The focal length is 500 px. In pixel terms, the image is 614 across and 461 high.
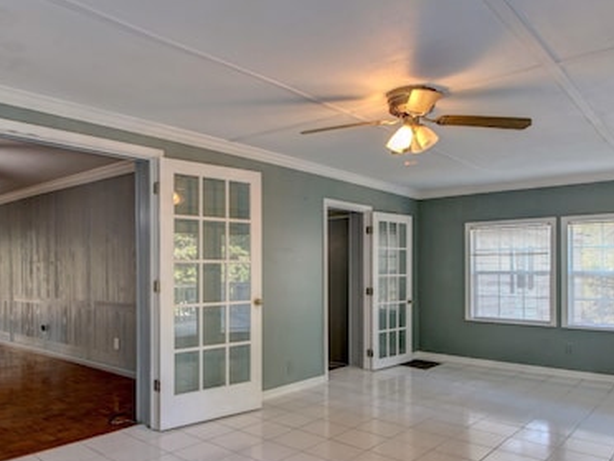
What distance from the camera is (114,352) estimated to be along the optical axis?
6.16m

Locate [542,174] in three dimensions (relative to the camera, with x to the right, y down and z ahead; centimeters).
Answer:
(278, -64, 621)

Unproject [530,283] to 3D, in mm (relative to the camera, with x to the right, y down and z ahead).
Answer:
(2890, 710, 6644)

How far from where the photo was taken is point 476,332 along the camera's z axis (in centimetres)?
699

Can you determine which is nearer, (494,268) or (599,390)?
(599,390)

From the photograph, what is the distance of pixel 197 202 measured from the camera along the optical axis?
14.1 feet

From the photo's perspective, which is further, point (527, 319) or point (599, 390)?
point (527, 319)

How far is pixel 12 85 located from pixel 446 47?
8.60ft

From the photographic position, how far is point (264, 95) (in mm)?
3367

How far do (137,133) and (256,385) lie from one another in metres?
2.50

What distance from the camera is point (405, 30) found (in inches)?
98.5

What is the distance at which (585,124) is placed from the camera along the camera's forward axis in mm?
4120

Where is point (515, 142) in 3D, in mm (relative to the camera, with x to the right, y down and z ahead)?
(1856, -766, 4677)

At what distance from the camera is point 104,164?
596 centimetres

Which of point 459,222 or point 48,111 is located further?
point 459,222

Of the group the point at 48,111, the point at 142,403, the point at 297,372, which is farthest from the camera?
the point at 297,372

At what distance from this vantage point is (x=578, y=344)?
620 centimetres

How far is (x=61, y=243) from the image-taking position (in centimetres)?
702

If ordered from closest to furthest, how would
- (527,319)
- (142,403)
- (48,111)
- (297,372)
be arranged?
(48,111) < (142,403) < (297,372) < (527,319)

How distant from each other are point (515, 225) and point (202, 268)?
175 inches

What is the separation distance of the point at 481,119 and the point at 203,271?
2.52m

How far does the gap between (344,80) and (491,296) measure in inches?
191

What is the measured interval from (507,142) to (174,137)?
2.95m
